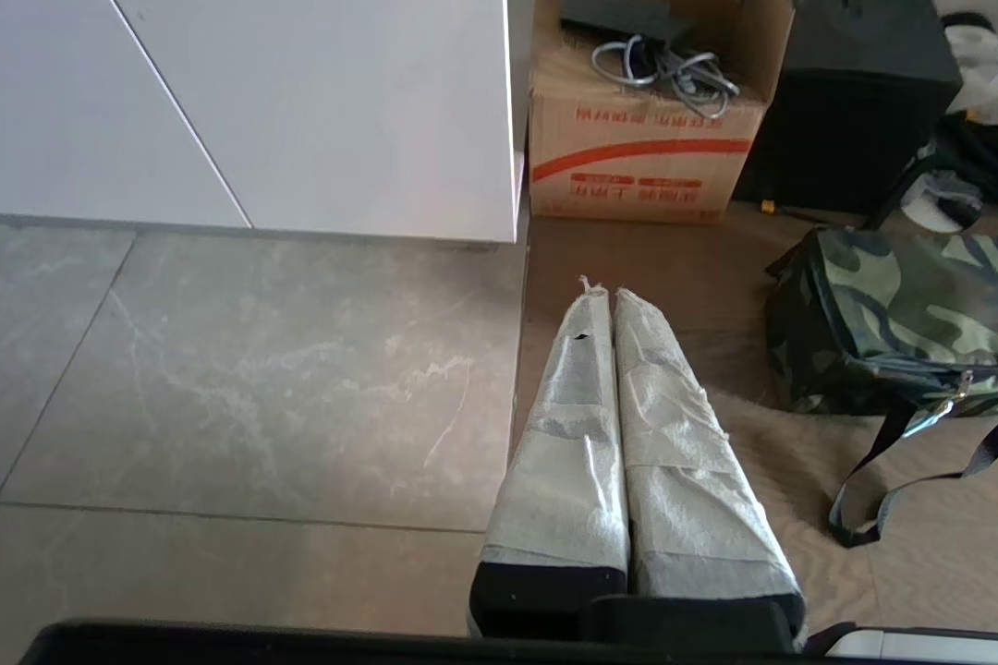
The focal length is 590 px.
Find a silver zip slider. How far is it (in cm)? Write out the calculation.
Pixel: (944, 407)
Endpoints: (914, 434), (972, 377)
Size in pixels = sqrt((972 - 914)^2 + (434 - 377)^2) = 81 px
Real size: about 9.7 cm
Depth = focal length * real size / size in pixels = 590 * 9.7 / 81 = 70.7 cm
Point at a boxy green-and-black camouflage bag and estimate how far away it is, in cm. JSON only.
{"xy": [928, 329], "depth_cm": 67.2}
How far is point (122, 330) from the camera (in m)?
0.82
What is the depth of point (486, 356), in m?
0.82
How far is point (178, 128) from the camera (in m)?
0.64
